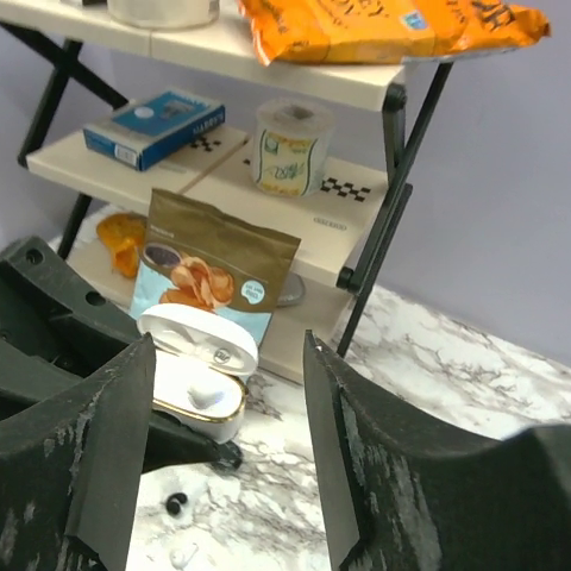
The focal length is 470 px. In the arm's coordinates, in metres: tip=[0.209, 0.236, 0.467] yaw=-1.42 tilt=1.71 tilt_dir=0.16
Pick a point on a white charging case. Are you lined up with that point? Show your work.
White charging case: at (205, 350)
Going straight down, the gripper lands at: (227, 421)
Offset right in the image ≈ -0.011 m
Offset up in the image ≈ 0.030 m
Image right, in the arm's axes = (cos(yaw), sin(yaw)) = (cos(-1.42), sin(-1.42)) = (0.150, -0.989)
Image up, in the arm's axes = (-sin(yaw), cos(yaw)) = (0.989, 0.150)
Move = offset right * image right + offset up * image up = -0.011 * (0.150, -0.989) + 0.030 * (0.989, 0.150) = (0.028, 0.015) m
New position = tip + move = (0.209, 0.236) + (0.028, 0.015) = (0.237, 0.251) m
Length of the move = sqrt(0.028^2 + 0.015^2) = 0.032 m
Lined up (within 0.02 m)? 0.032 >= 0.02, so no
